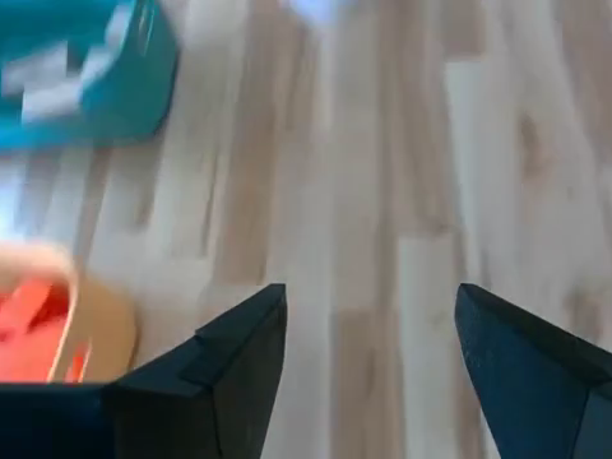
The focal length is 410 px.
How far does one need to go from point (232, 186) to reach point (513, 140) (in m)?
0.208

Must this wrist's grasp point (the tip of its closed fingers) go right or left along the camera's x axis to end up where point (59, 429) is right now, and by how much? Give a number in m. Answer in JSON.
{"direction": "left", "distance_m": 0.041}

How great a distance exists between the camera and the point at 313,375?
25.4 centimetres

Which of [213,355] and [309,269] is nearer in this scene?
[213,355]

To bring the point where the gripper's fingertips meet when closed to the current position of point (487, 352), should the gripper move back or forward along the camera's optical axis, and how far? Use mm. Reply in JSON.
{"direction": "back", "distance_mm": 22}

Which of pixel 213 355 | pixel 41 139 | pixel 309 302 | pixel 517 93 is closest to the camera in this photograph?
pixel 213 355

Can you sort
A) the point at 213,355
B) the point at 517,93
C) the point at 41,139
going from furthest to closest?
the point at 41,139
the point at 517,93
the point at 213,355

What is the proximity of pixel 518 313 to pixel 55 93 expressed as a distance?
0.362 metres

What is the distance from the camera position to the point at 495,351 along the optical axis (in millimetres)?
83

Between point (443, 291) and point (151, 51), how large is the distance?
26.4 centimetres

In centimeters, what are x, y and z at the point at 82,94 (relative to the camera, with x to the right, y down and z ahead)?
(-14.3, -8.6, 27.7)

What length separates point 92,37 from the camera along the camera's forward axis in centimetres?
40.2

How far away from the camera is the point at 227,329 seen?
7.8cm

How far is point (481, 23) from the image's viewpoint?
0.326 meters

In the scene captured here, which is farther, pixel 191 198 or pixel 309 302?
pixel 191 198

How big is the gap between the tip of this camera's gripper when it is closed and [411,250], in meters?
0.170

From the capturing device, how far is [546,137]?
0.279 metres

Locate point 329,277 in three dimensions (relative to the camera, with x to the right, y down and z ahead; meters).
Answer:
(0.016, 0.032, 0.275)

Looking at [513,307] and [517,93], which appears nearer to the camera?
[513,307]

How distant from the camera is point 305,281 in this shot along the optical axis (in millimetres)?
278

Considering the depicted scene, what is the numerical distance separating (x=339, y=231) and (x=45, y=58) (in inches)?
12.37

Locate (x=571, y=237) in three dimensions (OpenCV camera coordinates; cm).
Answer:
(17.1, 0.5, 25.0)

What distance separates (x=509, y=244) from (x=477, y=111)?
10.5cm

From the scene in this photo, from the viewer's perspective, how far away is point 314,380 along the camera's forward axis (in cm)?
25.3

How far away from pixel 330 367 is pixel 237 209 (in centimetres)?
13.1

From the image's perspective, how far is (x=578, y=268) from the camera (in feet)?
0.795

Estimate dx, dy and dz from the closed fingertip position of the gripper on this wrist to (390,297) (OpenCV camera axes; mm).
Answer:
(35, 24, 153)
